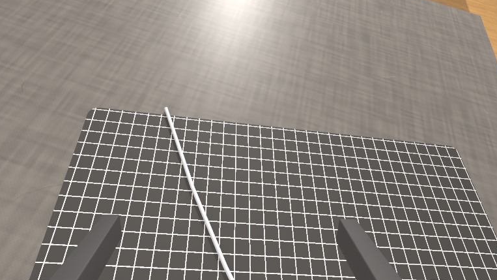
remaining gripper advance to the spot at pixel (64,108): 13.6 centimeters
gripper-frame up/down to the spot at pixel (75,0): 12.5 centimeters up
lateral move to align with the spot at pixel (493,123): 30.2 centimeters to the right
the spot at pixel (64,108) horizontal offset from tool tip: 14.8 centimeters to the left
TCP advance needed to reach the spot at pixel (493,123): 21.0 centimeters
